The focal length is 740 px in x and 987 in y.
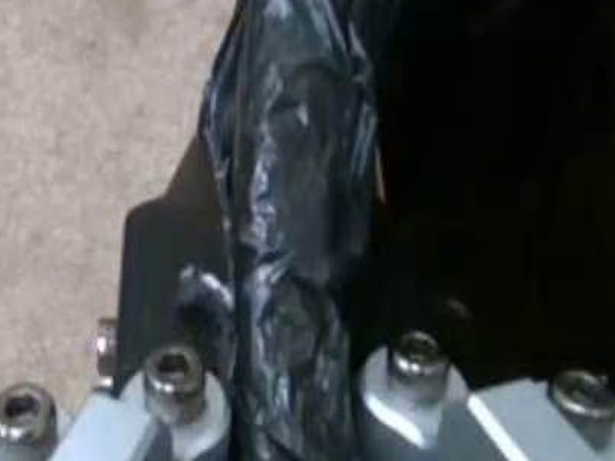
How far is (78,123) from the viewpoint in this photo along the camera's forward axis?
1.597 feet

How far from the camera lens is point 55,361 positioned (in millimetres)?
417

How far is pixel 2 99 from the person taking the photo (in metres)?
0.49

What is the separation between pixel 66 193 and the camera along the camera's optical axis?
1.522ft

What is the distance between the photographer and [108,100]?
0.49 metres

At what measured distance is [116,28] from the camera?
522 mm

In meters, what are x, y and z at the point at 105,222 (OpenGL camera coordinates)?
(-0.127, 0.004, -0.457)

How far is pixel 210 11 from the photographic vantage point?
0.53 metres

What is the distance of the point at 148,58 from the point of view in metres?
0.51

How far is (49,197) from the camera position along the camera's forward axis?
462 mm
